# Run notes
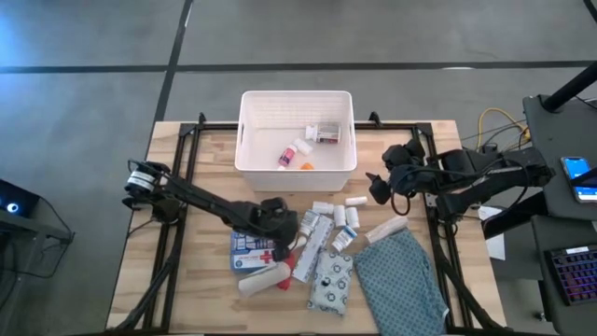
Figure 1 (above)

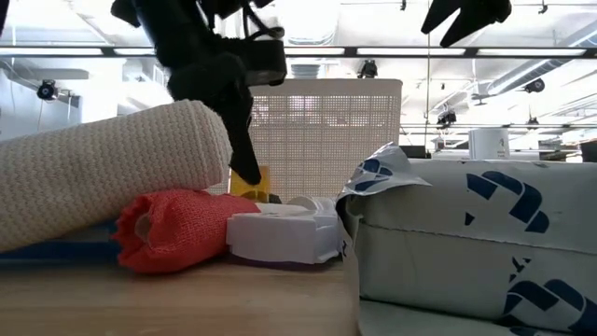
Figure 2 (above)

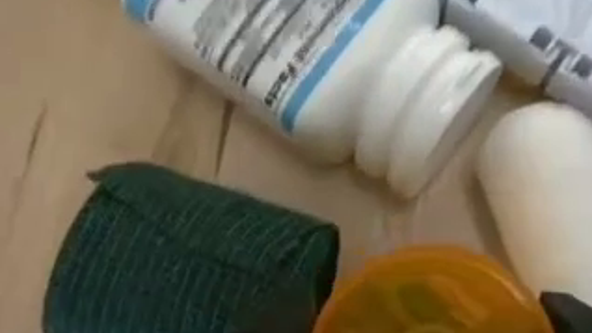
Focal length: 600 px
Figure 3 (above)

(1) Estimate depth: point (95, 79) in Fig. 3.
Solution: 185mm
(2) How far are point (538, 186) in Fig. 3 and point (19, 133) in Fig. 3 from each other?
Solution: 146mm
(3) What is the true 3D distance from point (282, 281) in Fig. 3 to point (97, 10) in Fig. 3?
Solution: 112mm
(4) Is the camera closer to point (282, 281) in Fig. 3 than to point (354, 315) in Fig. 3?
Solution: No
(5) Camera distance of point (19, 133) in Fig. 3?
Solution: 186mm
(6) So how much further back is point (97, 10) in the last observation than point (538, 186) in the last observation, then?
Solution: 59mm
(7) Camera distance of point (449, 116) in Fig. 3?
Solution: 127mm
